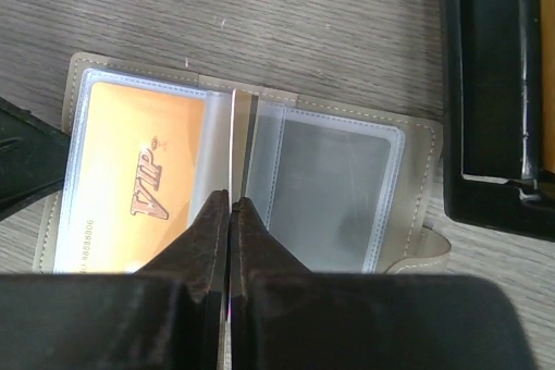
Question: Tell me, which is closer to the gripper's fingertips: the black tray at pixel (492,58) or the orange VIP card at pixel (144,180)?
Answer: orange VIP card

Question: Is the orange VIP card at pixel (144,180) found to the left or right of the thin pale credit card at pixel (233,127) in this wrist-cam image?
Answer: left

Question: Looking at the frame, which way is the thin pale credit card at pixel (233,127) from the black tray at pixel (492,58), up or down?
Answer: down

